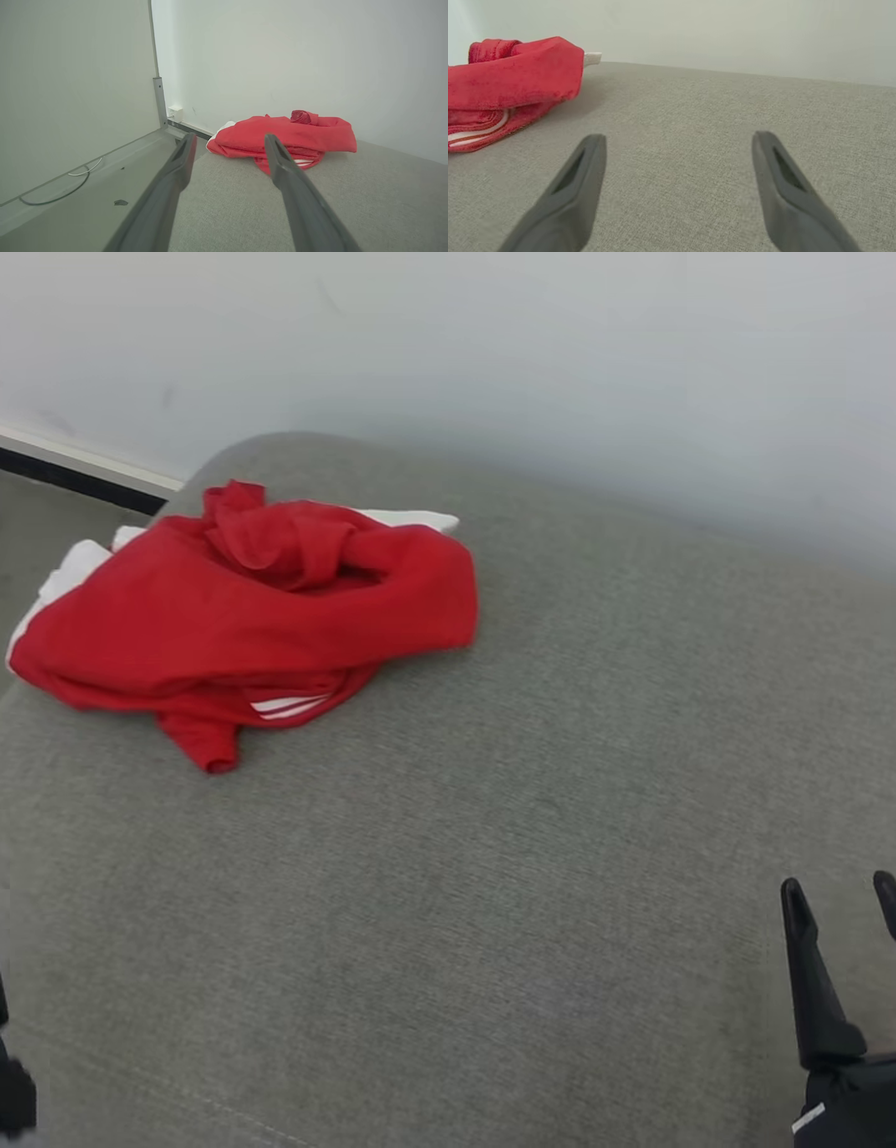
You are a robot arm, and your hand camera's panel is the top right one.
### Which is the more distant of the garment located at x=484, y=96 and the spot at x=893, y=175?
The more distant is the garment located at x=484, y=96.

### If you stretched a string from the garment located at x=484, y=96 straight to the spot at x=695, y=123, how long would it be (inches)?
Roughly 8.2 in.

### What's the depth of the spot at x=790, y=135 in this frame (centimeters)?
Close to 28.8 cm.

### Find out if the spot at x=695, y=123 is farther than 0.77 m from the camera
No.

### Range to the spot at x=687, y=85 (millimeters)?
Somewhere near 426 mm.

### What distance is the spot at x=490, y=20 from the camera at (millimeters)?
Estimated at 1043 mm.

